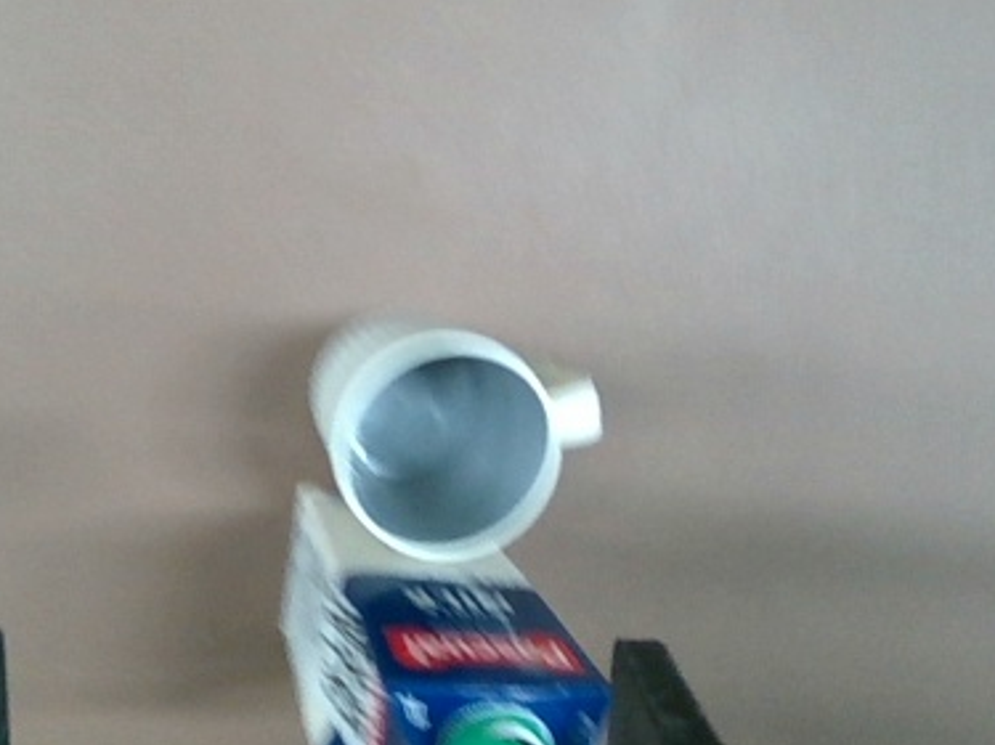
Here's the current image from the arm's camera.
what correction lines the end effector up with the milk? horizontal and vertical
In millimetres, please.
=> 29 right, 64 down
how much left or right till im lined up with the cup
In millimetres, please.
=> 38 right
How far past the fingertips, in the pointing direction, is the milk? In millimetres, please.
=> 110
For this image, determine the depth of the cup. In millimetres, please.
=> 471
